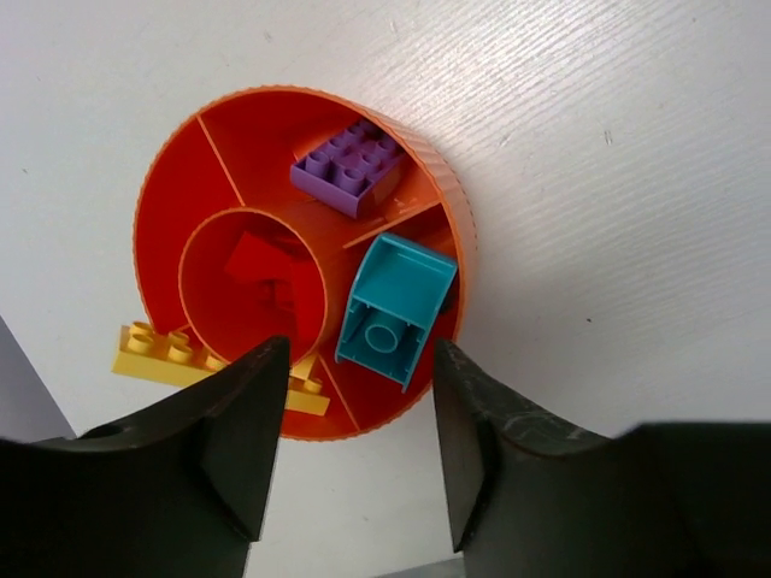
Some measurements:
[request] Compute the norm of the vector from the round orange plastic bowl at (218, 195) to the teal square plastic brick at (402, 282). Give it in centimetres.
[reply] about 10.7 cm
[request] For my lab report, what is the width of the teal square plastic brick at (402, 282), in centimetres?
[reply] about 3.1 cm
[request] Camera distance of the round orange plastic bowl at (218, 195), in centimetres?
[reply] about 22.5 cm
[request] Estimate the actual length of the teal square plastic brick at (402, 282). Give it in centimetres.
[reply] about 5.2 cm
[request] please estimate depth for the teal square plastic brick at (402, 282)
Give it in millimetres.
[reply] about 176 mm
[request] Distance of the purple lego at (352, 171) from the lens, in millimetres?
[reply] about 190 mm
